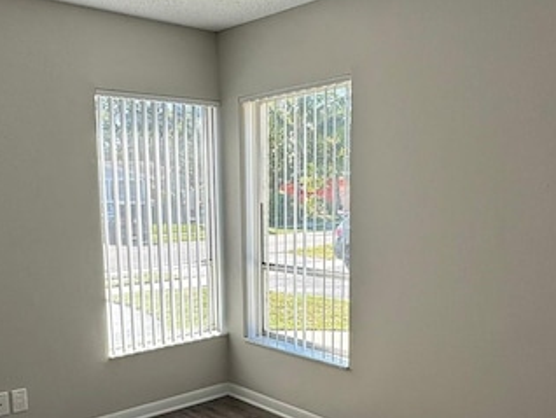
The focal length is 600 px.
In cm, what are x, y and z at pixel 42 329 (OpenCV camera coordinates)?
(-135, 69, 334)

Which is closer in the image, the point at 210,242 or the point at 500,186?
the point at 500,186

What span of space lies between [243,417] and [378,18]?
2492mm

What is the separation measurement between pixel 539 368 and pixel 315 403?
1443 millimetres

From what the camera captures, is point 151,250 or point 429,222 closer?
point 429,222

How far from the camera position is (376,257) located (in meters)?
3.28

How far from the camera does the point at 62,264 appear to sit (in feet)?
11.2

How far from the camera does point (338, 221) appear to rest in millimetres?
3496

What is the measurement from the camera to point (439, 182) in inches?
118

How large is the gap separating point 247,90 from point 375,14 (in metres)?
1.03

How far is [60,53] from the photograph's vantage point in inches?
136

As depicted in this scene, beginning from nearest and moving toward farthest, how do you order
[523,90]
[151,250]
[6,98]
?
[523,90], [6,98], [151,250]

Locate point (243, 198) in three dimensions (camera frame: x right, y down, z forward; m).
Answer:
(-0.23, -0.06, 4.08)

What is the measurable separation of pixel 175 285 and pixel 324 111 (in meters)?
1.48

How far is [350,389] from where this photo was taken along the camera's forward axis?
11.2 feet

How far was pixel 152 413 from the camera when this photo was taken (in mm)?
3821

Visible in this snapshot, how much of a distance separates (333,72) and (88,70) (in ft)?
4.59

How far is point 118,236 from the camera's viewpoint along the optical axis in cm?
366

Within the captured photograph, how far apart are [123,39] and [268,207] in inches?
52.7

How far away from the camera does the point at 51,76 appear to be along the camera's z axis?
341 centimetres

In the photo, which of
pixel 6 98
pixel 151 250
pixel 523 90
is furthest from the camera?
pixel 151 250

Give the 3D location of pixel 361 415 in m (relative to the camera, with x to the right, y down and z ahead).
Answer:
(0.47, 1.18, 3.35)

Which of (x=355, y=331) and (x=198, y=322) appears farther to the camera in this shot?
(x=198, y=322)
